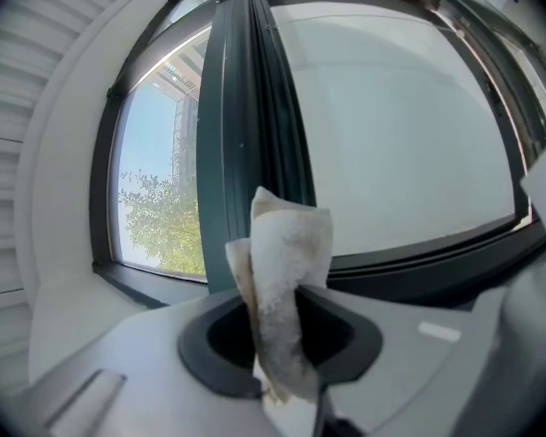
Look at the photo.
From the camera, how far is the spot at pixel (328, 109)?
19.9 cm

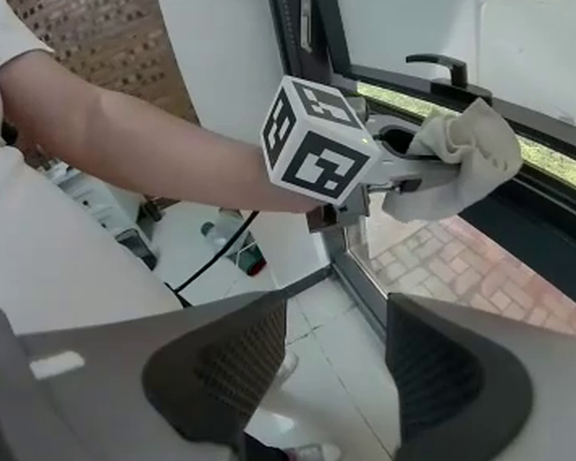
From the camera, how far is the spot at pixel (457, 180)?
20.4 cm

